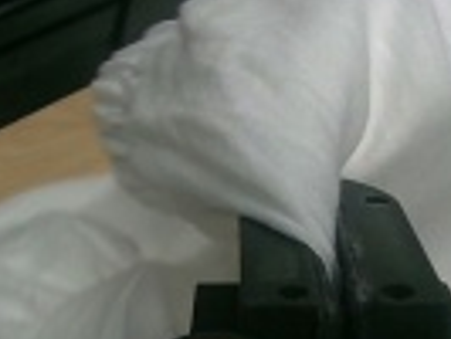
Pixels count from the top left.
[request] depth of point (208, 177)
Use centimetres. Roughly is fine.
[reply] 11
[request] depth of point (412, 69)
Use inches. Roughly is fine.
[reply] 5
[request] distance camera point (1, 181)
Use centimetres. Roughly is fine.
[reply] 39
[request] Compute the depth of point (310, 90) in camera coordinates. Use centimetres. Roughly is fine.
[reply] 11
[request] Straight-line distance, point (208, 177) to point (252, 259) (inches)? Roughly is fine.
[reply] 1
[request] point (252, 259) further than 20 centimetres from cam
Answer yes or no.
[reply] No
